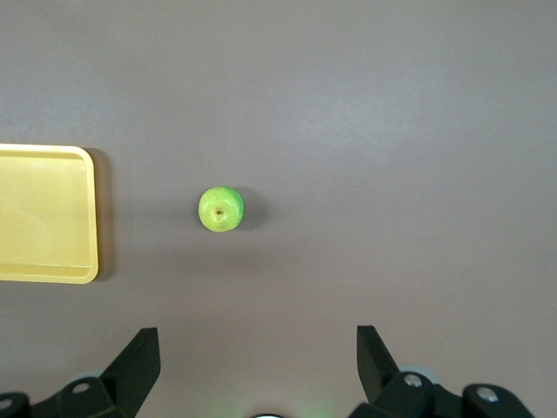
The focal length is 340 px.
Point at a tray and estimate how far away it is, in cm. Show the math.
Position in the image: (47, 180)
Opposite edges: (49, 145), (49, 281)
Span in pixels = 281 − 145 = 136 px
True span ≈ 26.1 cm
Distance = focal length × true span ÷ span in pixels = 340 × 26.1 ÷ 136 = 65.2 cm
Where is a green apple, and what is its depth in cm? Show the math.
Position in the image: (221, 204)
Opposite edges: (198, 208), (244, 208)
Span in pixels = 244 − 198 = 46 px
True span ≈ 7.8 cm
Distance = focal length × true span ÷ span in pixels = 340 × 7.8 ÷ 46 = 57.7 cm
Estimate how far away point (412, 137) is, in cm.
61.0
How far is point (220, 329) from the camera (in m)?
0.686
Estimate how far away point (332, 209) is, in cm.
63.7
